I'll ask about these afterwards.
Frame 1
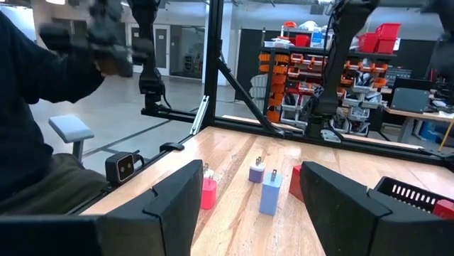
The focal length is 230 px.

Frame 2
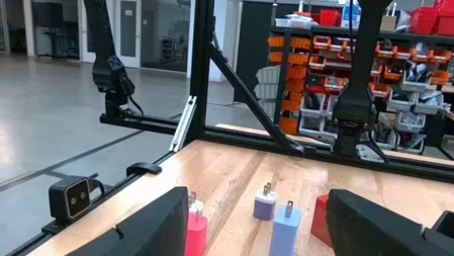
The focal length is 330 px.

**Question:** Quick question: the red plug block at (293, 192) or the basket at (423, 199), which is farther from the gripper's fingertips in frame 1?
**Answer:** The basket

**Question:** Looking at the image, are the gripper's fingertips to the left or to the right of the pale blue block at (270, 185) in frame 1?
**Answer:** Left

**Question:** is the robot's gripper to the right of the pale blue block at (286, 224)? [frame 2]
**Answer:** No

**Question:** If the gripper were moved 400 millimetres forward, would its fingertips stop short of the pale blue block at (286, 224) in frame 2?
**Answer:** No

